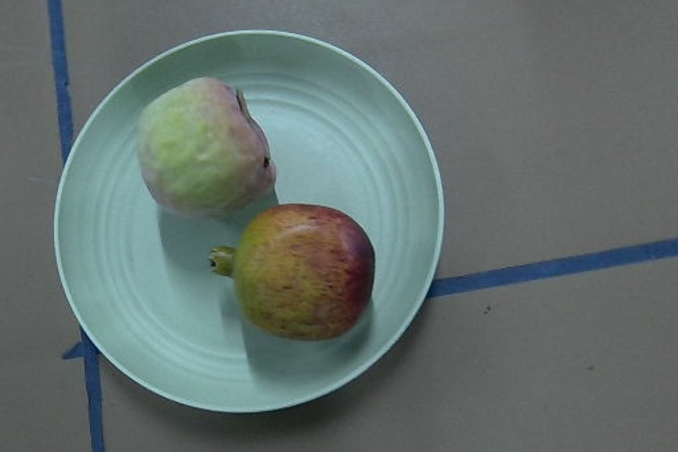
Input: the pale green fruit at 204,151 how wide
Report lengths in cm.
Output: 6.6cm.
